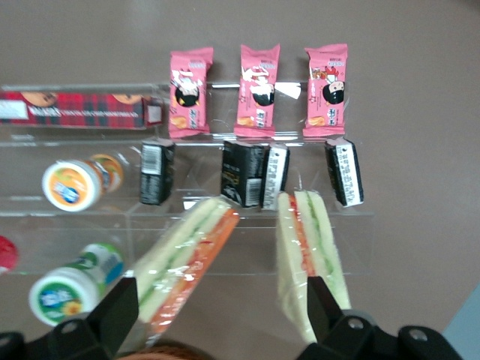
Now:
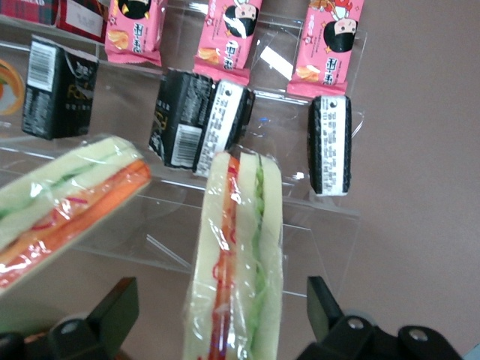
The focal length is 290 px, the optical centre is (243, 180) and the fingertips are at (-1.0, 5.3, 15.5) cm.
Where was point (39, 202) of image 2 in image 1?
[186, 248]
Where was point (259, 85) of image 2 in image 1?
[280, 131]
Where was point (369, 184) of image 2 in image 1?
[372, 185]
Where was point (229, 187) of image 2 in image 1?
[295, 215]
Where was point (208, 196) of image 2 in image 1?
[283, 223]
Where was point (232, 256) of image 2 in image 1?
[309, 256]
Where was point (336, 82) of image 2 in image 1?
[337, 124]
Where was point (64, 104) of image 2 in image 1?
[165, 179]
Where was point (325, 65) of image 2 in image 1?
[328, 114]
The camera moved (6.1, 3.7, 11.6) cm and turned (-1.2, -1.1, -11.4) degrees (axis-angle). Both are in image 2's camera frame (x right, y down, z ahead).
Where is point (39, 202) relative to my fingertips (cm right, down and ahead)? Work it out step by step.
Match in image 1: (186, 248)
Lens distortion: small
Corrected for the turn = (186, 248) rotated by (1.2, 1.1, 11.4) degrees = (180, 229)
Parallax in x = 180 - 39 = 141 px
Pixels from centre = 180 - 243 = -63 px
Depth = (focal length * move right - pixels from centre * move ahead) / parallax = (290 * 6.1 - (-63) * 11.6) / 141 = (1769 - (-730.8)) / 141 = 2499.8 / 141 = 17.7 cm
Right of the camera ≈ -12.6 cm
Down from the camera ≈ 1.3 cm
From the fingertips = (right, down, depth) - fingertips = (-12.6, 1.3, 17.7) - (-1.0, 5.3, 15.5) = (-11.6, -4.0, 2.2) cm
Would closing now pinch that exact spot? no
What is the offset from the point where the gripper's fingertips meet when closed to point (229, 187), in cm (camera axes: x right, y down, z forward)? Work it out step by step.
Match in image 1: (295, 215)
Lens distortion: small
Corrected for the turn = (295, 215) rotated by (1.2, 1.1, 11.4) degrees = (293, 219)
Parallax in x = 293 - 229 = 64 px
Pixels from centre = 293 - 243 = 50 px
Depth = (focal length * move right - pixels from centre * move ahead) / parallax = (290 * 6.1 - 50 * 11.6) / 64 = (1769 - 580) / 64 = 1189 / 64 = 18.6 cm
Right of the camera = (x - centre x) * depth / focal length = (229 - 243) * 18.6 / 290 = -0.9 cm
Down from the camera = (y - centre y) * depth / focal length = (187 - 180) * 18.6 / 290 = 0.4 cm
From the fingertips = (right, down, depth) - fingertips = (-0.9, 0.4, 18.6) - (-1.0, 5.3, 15.5) = (0.1, -4.9, 3.1) cm
Would closing now pinch that exact spot? no
